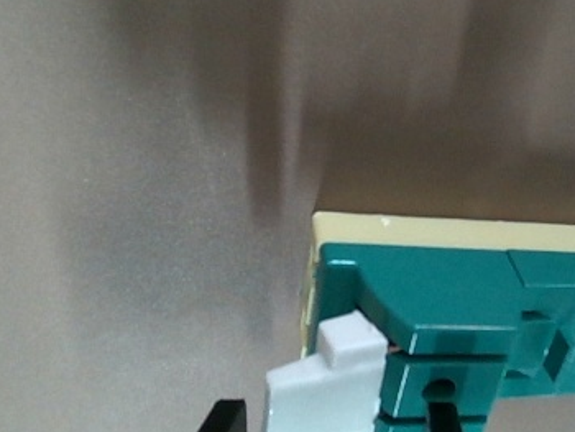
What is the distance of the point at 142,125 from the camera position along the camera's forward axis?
0.162 metres

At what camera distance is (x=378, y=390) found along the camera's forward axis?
0.152 m

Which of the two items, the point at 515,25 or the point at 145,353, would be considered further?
the point at 145,353

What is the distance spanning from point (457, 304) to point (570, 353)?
0.147 ft

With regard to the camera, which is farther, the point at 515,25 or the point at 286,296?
the point at 286,296

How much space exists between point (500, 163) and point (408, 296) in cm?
5.0

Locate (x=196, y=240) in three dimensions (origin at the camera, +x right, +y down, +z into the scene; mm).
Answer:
(-24, 7, 181)

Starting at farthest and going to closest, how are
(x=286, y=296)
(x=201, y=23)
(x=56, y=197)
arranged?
(x=286, y=296) → (x=56, y=197) → (x=201, y=23)

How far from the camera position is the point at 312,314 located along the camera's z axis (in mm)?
171

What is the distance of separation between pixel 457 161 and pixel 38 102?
0.346ft

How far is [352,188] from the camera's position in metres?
0.173

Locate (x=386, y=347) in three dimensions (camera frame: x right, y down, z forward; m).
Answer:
(0.023, 0.031, 0.147)

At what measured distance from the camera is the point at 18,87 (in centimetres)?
15.6

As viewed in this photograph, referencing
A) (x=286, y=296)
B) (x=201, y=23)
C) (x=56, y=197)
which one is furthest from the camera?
(x=286, y=296)

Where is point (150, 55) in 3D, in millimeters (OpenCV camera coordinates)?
(-31, -37, 152)

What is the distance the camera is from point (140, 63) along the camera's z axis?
0.503 ft

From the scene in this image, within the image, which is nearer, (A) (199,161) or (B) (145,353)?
(A) (199,161)

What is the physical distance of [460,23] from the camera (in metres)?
0.149

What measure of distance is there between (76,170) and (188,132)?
1.17 inches

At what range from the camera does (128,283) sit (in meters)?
0.188

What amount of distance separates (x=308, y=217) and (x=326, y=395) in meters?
0.051

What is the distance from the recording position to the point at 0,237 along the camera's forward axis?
0.584ft

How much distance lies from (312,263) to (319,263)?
0.037 ft
